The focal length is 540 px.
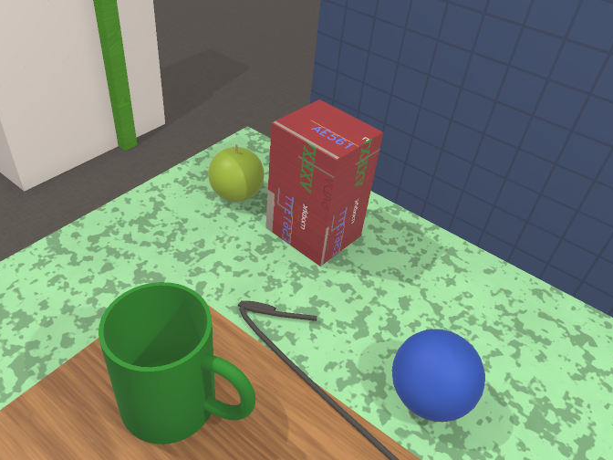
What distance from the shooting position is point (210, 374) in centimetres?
36.5

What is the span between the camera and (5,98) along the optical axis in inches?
52.96

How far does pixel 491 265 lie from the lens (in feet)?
1.790

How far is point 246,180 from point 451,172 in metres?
0.307

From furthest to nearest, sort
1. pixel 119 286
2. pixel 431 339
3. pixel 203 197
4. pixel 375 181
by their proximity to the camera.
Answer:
pixel 375 181 > pixel 203 197 > pixel 119 286 > pixel 431 339

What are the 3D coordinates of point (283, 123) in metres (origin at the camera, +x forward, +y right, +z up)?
(0.470, -0.020, 0.093)

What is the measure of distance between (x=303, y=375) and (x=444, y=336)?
0.372 feet

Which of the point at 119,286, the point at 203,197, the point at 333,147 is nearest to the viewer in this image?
the point at 333,147

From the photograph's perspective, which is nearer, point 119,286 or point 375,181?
point 119,286

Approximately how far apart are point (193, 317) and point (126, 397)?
6.9cm

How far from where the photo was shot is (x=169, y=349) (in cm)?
41.4

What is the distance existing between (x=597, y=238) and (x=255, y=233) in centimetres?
40.3

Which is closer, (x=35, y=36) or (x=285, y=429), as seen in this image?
(x=285, y=429)

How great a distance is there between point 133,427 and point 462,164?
515mm

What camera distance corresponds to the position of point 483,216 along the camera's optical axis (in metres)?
0.725

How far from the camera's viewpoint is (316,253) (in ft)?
1.688

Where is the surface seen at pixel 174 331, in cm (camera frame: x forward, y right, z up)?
(39.9, -9.9, -7.6)

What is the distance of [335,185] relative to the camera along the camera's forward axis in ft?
1.501

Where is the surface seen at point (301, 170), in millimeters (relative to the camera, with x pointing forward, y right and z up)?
(473, -4, 53)

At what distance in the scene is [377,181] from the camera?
0.810m

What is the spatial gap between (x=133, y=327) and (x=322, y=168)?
0.646ft

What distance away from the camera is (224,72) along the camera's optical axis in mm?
2167

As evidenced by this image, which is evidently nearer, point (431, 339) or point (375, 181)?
point (431, 339)
